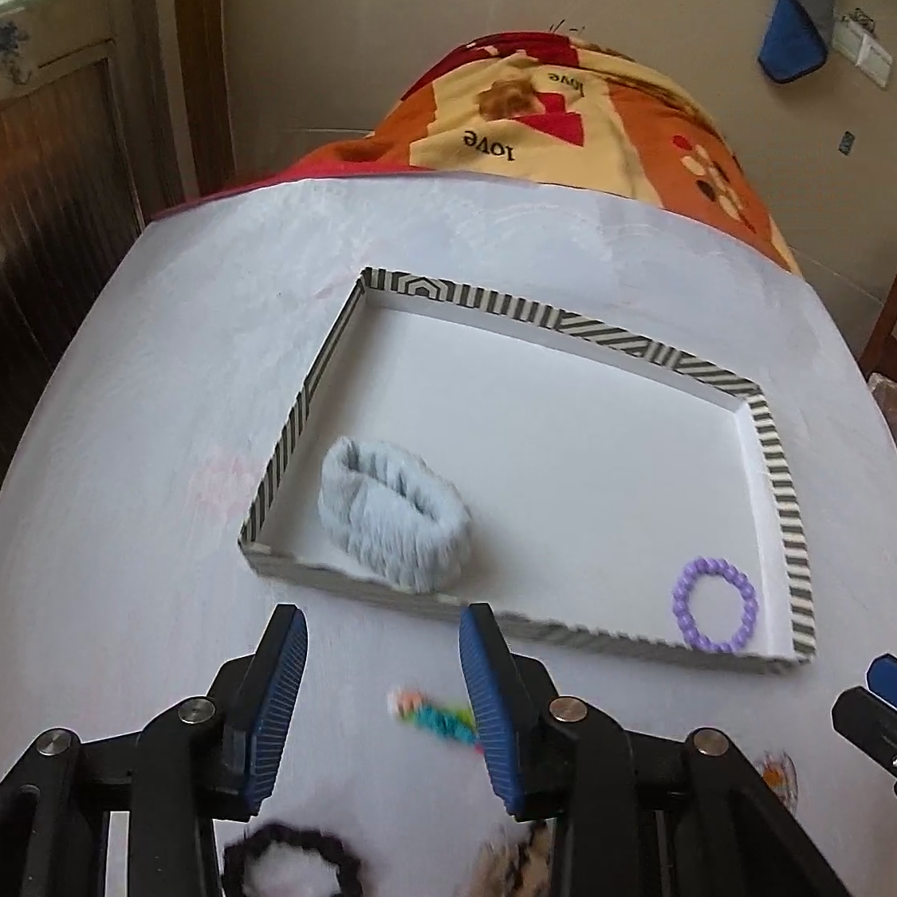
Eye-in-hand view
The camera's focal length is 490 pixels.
The grey fluffy scrunchie @ (386, 508) doesn't move. Which way, right or left, does the black scrunchie @ (235, 857) need to travel in the image to reach it?
Answer: right
To put the black scrunchie @ (235, 857) at the grey fluffy scrunchie @ (386, 508), which way in the frame must it move? Answer with up or down.
Answer: up
Would the grey fluffy scrunchie @ (386, 508) turn out too wide for fingers spreading to 1 inch?
Answer: yes
